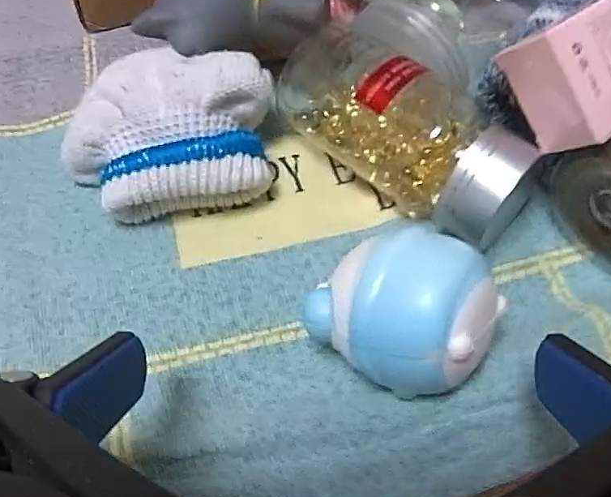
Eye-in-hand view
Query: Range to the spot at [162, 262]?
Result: 20.7 centimeters
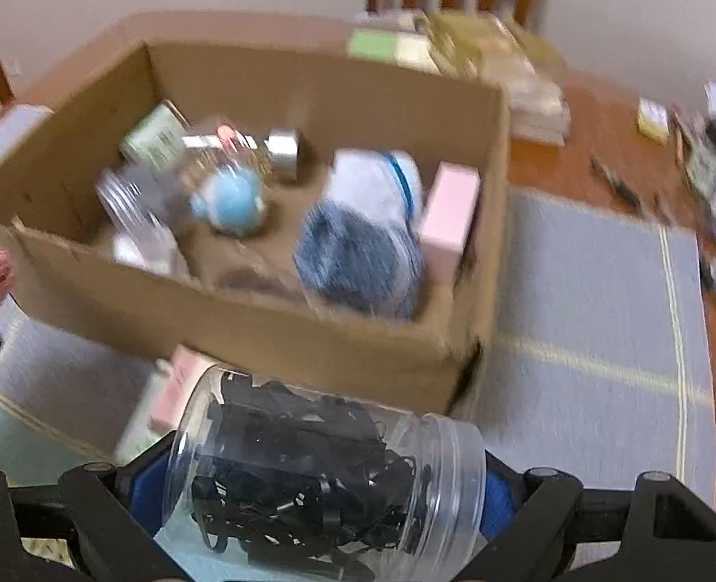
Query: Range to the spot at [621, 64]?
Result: 103.6 centimeters
